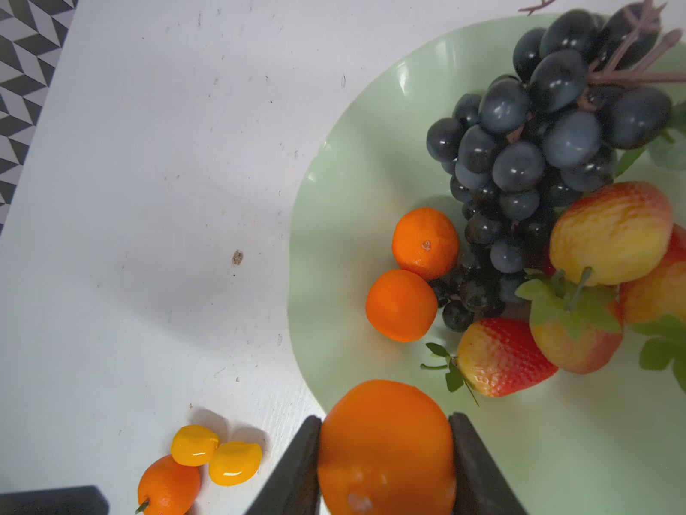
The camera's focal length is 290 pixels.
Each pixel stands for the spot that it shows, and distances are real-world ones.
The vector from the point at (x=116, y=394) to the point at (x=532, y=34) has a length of 37.5 centimeters.
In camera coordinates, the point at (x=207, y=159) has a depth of 25.9 centimeters.
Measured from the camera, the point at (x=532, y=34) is 11.3 centimeters away.
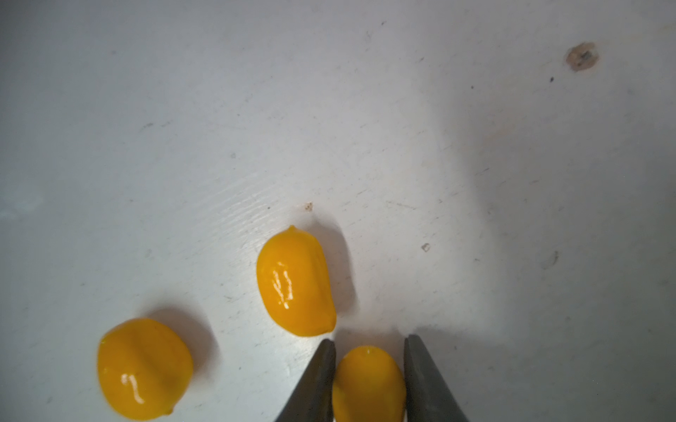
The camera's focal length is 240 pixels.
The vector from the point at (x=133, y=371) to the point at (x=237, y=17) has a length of 13.9 centimeters.
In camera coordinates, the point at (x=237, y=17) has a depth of 10.6 centimeters.
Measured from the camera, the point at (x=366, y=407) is 7.5 centimeters away.
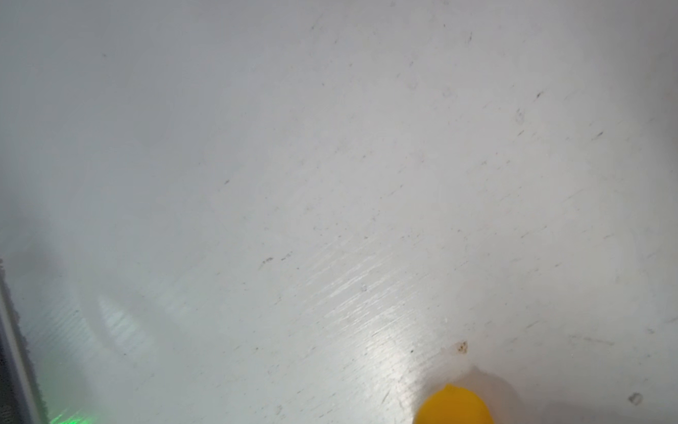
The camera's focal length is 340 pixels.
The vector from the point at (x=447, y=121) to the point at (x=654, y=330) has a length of 8.4 centimeters.
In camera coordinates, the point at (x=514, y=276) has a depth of 9.6 centimeters.
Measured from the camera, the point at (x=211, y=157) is 16.6 centimeters away.
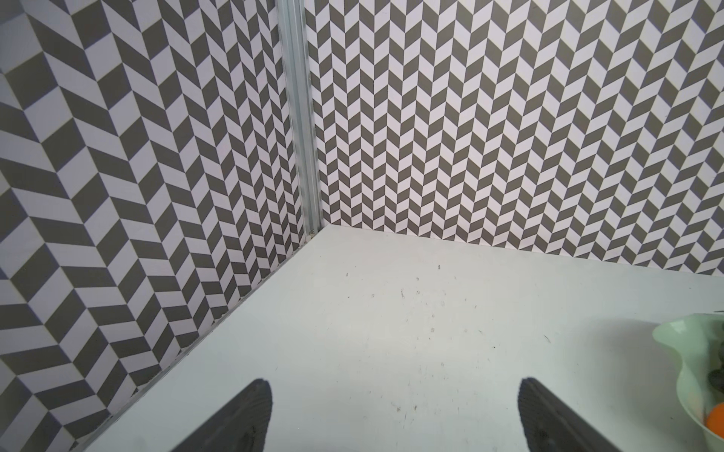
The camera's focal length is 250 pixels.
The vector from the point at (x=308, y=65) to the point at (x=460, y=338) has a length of 49.1 centimeters.
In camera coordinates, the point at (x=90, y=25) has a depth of 20.9 centimeters.
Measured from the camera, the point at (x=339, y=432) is 19.7 centimeters away.
